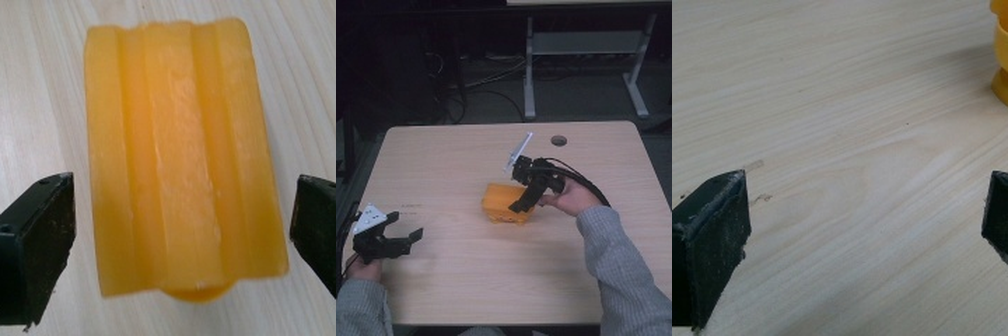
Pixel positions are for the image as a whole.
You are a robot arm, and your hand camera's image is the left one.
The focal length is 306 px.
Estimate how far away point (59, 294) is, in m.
0.187
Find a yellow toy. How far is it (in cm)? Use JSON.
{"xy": [182, 153], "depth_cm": 11.6}
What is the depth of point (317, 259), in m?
0.086
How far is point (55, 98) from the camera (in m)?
0.210
